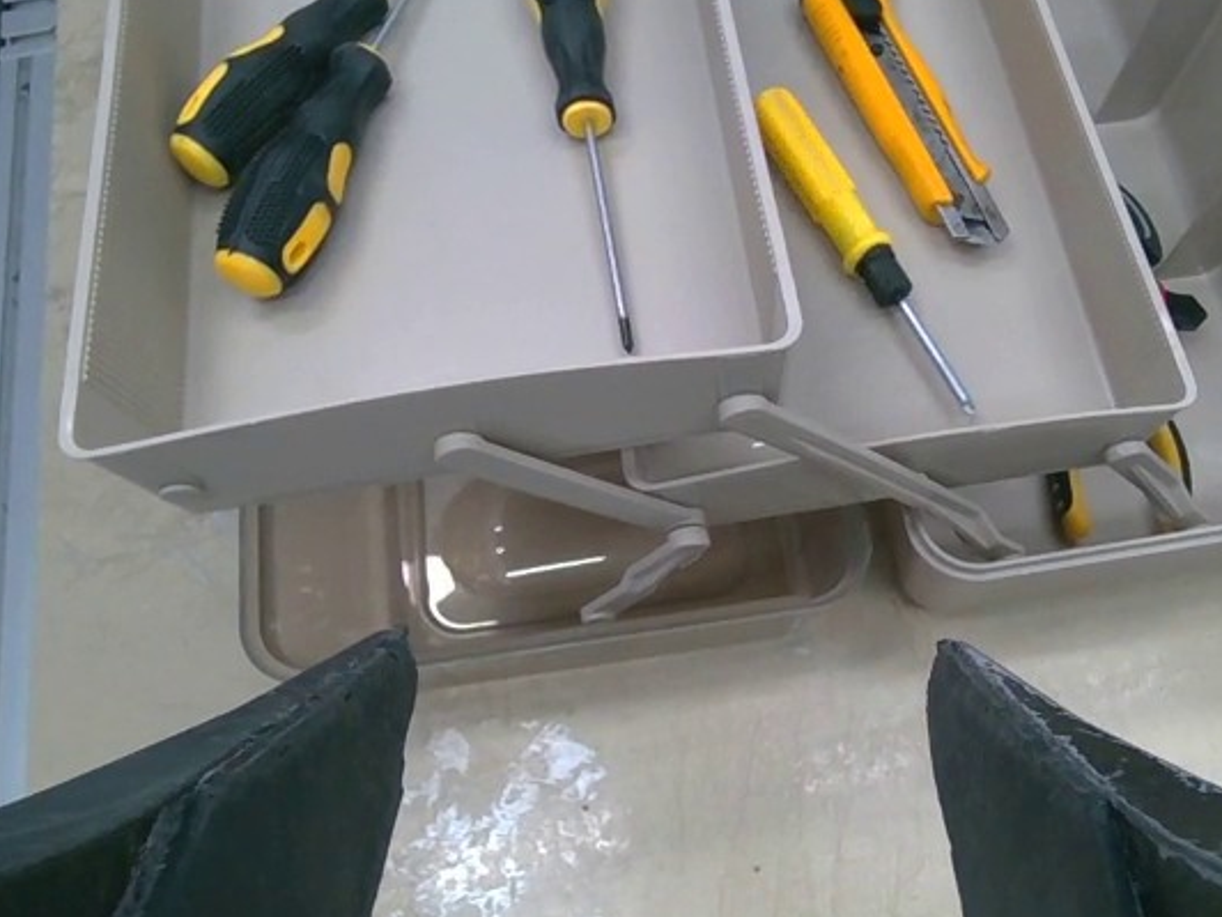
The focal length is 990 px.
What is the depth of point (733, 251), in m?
0.27
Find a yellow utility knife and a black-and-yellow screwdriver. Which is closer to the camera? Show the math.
Yellow utility knife: at (894, 93), depth ~ 36.0 cm
Black-and-yellow screwdriver: at (281, 214), depth ~ 26.0 cm
Depths: 26.0 < 36.0
Answer: black-and-yellow screwdriver
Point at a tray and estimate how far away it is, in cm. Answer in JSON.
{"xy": [285, 371], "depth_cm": 26.7}
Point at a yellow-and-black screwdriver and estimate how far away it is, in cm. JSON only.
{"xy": [577, 42], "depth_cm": 28.5}
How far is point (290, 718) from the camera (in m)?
0.10
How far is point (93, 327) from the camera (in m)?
0.23
